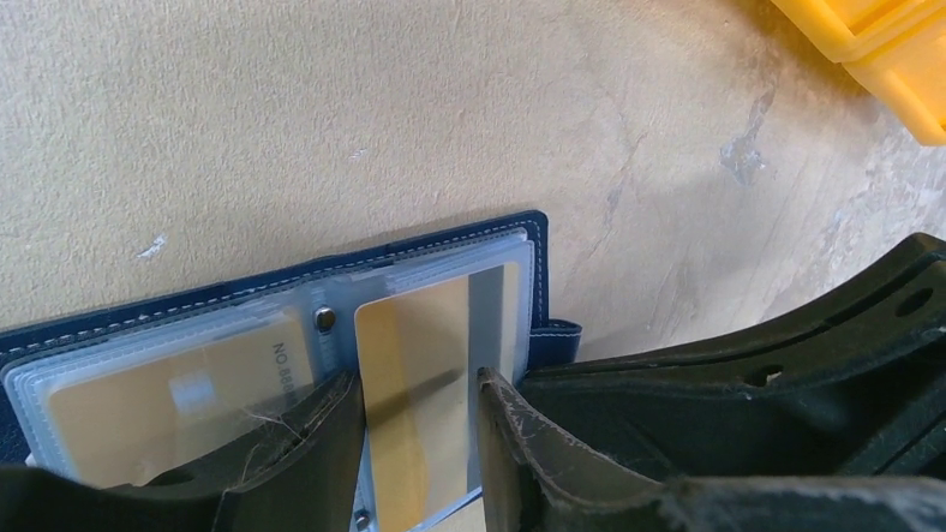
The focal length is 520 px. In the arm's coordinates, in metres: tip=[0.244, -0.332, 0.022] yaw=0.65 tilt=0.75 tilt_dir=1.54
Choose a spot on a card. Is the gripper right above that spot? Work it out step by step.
Card: pixel (145, 417)
Spot straight below the gripper: (406, 371)
Offset right in the picture: about -0.068 m
Offset up in the picture: about 0.001 m
Picture right, in the arm's axes = (cos(yaw), sin(yaw)) = (cos(0.65), sin(0.65)) = (0.796, 0.605)
Picture up, in the arm's axes = (-sin(yaw), cos(yaw)) = (-0.605, 0.796)
Move = offset right * picture right + offset up * picture up = -0.068 * (0.796, 0.605) + 0.001 * (-0.605, 0.796) = (-0.055, -0.040) m
Goal = tip + move = (0.244, -0.332) + (-0.055, -0.040) = (0.189, -0.372) m
Distance to move = sqrt((-0.055)^2 + (-0.040)^2) = 0.068 m
Lined up (within 0.02 m)? 0.068 >= 0.02, so no
